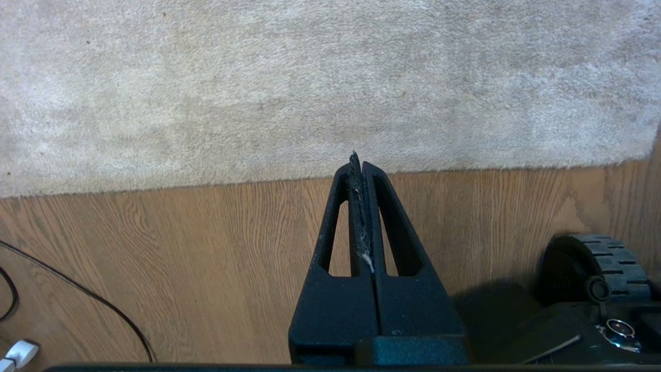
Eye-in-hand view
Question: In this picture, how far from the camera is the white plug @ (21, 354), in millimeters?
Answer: ~654 mm.

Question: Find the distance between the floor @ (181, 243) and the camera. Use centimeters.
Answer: ~56.9 cm.

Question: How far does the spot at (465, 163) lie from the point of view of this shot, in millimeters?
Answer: ~468 mm.

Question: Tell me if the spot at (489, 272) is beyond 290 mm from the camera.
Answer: Yes.

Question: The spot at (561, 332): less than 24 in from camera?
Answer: Yes.

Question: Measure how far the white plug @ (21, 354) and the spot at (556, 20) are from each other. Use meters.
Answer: ~1.051 m.

